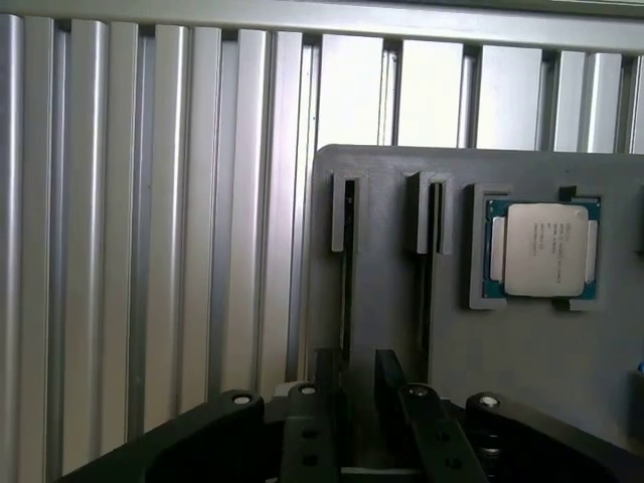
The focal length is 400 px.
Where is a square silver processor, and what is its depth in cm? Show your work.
Position in the image: (546, 264)
Edges: (492, 247), (589, 252)
Size in the image = √((589 - 492)² + (252 - 247)²) = 97 px
Physical size ≈ 4.5 cm
Distance from the camera = focal length · physical size / size in the image = 400 · 4.5 / 97 = 18.6 cm
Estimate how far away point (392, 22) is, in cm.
19.3
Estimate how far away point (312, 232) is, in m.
0.19
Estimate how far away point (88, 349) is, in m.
0.20
